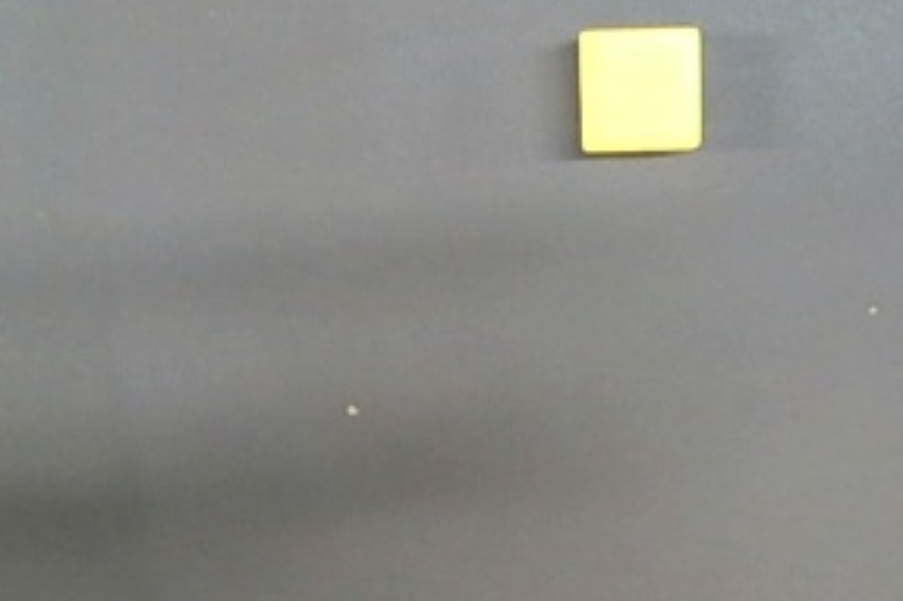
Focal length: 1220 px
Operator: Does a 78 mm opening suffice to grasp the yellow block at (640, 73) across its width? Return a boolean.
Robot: true
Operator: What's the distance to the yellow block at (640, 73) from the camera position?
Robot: ~496 mm
